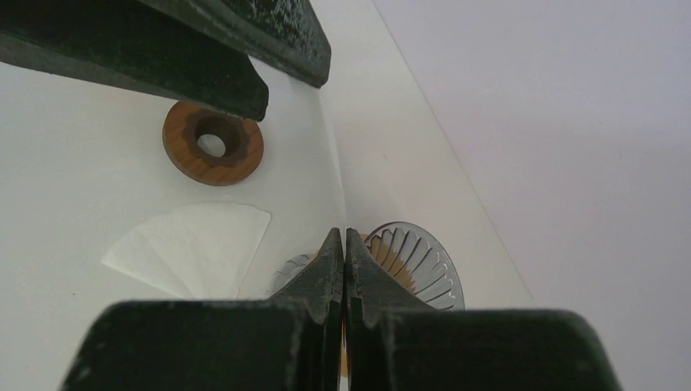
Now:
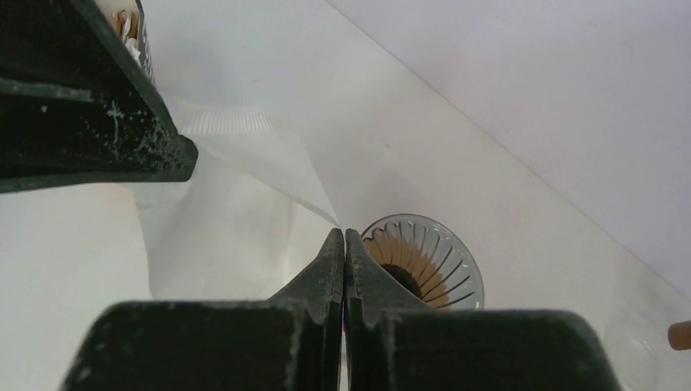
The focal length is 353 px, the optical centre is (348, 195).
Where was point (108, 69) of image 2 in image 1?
moved
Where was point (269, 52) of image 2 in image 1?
hidden
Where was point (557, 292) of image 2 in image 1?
hidden
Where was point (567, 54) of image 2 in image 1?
[568, 139]
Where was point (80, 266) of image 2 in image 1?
[27, 152]
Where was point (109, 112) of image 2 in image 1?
moved
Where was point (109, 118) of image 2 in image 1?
moved
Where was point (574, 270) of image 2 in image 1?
hidden
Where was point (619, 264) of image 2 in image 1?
hidden
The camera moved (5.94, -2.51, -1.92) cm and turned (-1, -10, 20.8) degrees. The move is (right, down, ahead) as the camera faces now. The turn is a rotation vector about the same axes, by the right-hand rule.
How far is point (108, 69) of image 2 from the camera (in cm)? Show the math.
Same point in image 1: it moved, so can't triangulate
Depth ~ 8.2 cm
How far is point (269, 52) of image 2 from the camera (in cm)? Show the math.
Same point in image 1: hidden, so can't triangulate
Depth ~ 56.1 cm
